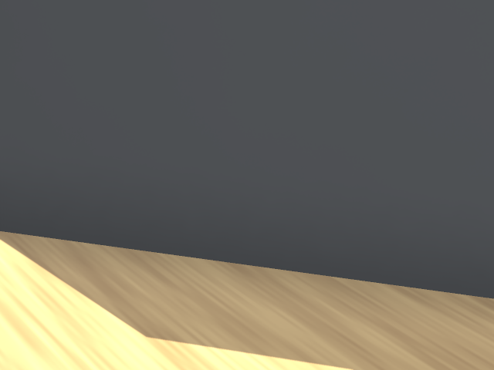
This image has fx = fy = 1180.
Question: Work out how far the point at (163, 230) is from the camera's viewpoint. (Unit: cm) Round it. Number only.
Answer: 48

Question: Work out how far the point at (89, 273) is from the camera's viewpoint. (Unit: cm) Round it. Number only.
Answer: 46

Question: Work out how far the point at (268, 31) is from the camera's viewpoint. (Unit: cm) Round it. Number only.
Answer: 44

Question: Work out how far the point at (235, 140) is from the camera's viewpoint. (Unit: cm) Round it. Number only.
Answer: 46

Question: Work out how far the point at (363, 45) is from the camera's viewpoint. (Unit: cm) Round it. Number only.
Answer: 43

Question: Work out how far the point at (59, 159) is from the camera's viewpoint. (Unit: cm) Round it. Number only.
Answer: 48

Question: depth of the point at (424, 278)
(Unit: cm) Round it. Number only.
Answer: 45

